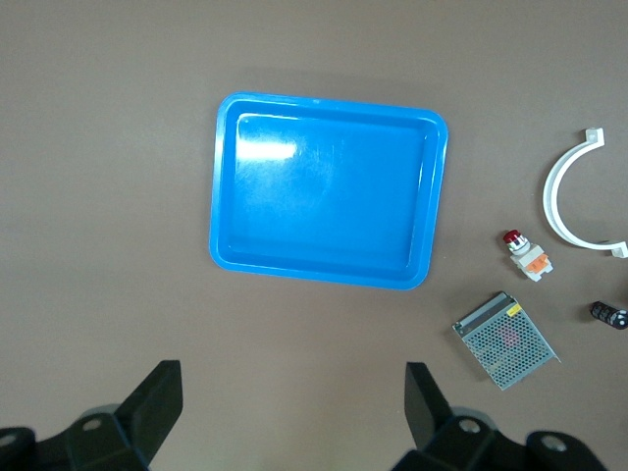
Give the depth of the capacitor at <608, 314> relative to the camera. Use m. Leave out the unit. 0.562
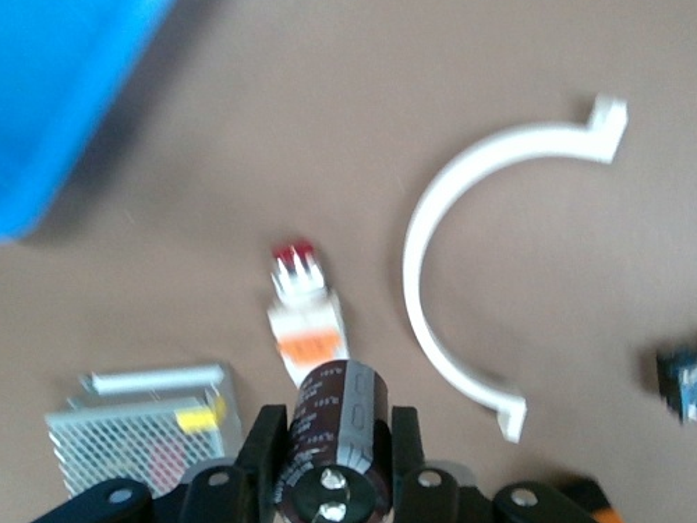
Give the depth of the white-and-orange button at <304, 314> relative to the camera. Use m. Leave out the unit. 0.301
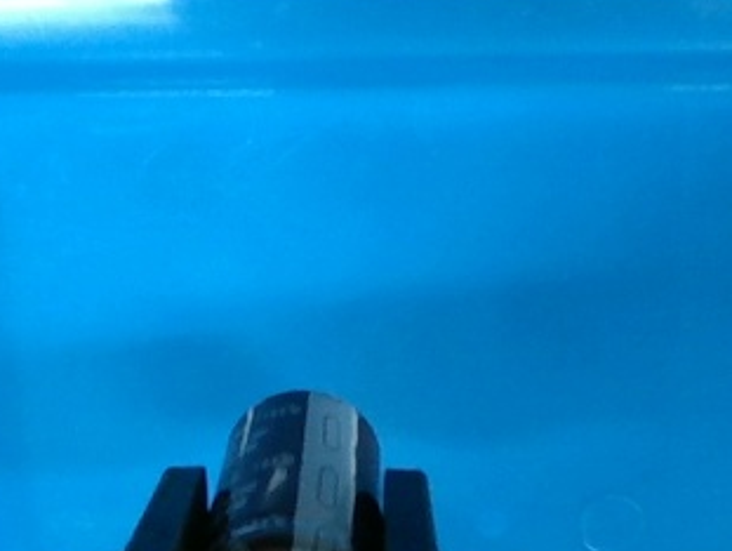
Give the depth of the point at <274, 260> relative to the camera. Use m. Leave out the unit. 0.206
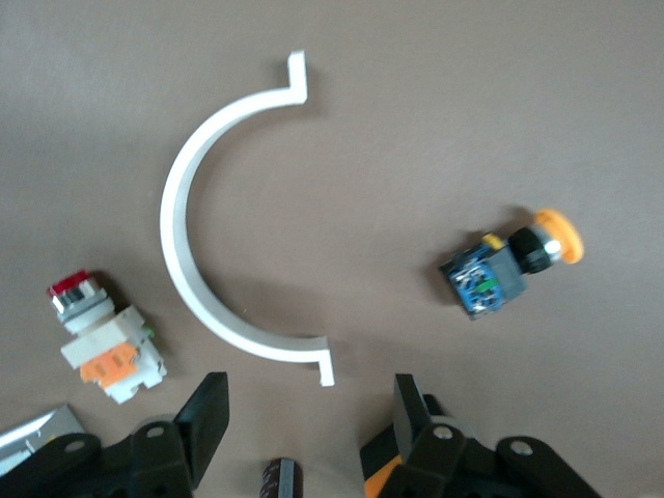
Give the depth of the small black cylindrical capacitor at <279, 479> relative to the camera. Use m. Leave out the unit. 0.268
